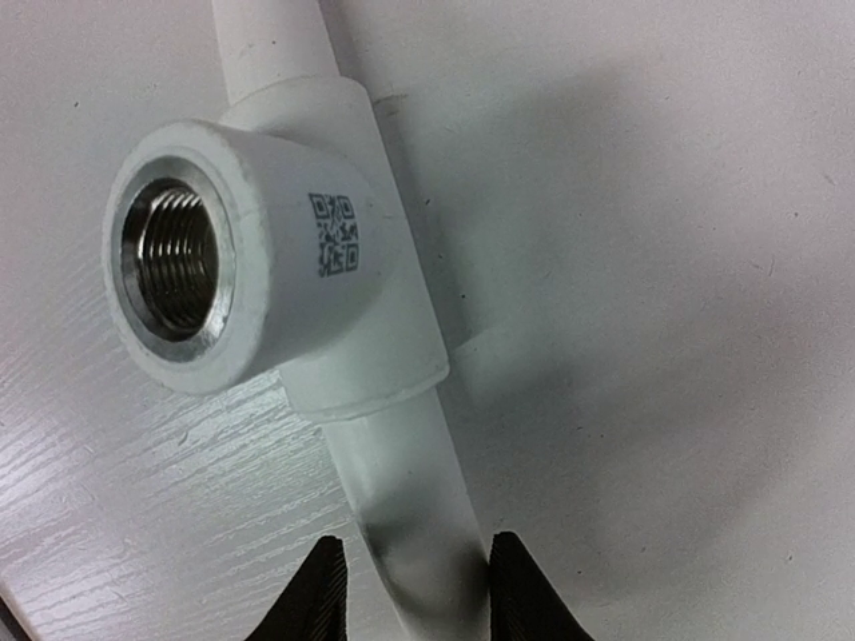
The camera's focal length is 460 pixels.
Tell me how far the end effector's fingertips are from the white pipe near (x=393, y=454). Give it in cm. ~2.9 cm
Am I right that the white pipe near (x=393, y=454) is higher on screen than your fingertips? yes
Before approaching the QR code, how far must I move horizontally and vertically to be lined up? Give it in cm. left 1.4 cm; up 7.4 cm
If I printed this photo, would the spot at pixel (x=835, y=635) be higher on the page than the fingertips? no
